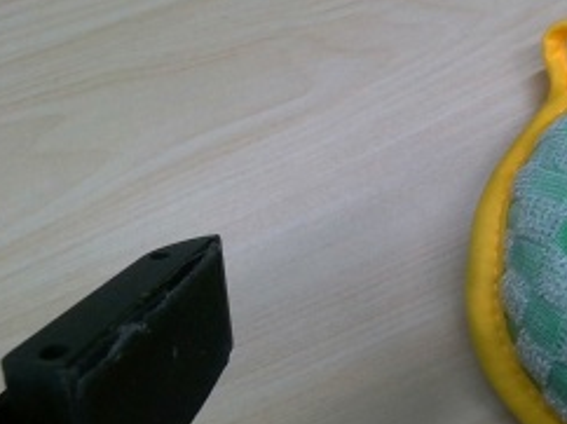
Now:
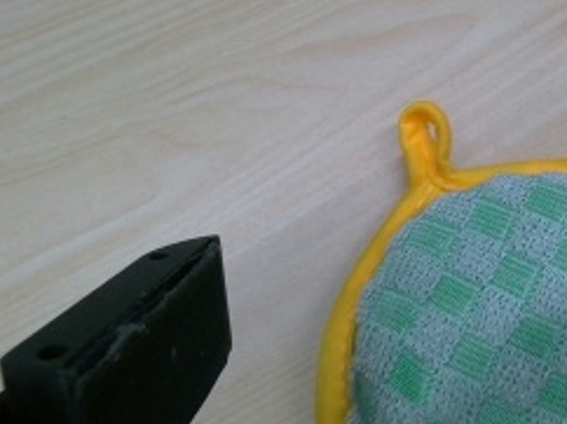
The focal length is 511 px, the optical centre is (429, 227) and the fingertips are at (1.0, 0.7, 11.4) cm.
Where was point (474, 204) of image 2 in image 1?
out of view
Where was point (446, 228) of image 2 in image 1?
out of view
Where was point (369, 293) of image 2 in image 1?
[528, 172]
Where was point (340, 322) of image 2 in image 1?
[493, 203]
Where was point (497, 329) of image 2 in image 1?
out of view
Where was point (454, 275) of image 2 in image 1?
out of view
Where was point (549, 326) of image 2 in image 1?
out of view
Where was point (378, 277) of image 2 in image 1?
[534, 160]
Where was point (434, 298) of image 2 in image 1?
out of view
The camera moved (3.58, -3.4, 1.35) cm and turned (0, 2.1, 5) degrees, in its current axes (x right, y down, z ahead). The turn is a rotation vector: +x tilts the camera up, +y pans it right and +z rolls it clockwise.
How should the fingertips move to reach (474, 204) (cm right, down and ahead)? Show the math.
In image 1: out of view, so can't triangulate
Depth by eye ~ 13.8 cm
Right of the camera = (x - centre x) * depth / focal length = (474 - 429) * 13.8 / 511 = 1.2 cm
Down from the camera = (y - centre y) * depth / focal length = (204 - 227) * 13.8 / 511 = -0.6 cm
Offset = (right, down, depth) - fingertips = (1.2, -0.6, 13.8) - (1.0, 0.7, 11.4) = (0.2, -1.3, 2.4) cm
Would the fingertips close on that exact spot? no
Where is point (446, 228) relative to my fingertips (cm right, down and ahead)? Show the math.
In image 1: out of view, so can't triangulate
Depth by eye ~ 13.5 cm
Right of the camera = (x - centre x) * depth / focal length = (446 - 429) * 13.5 / 511 = 0.4 cm
Down from the camera = (y - centre y) * depth / focal length = (228 - 227) * 13.5 / 511 = 0.0 cm
Offset = (right, down, depth) - fingertips = (0.4, 0.0, 13.5) - (1.0, 0.7, 11.4) = (-0.6, -0.7, 2.1) cm
Would the fingertips close on that exact spot? no
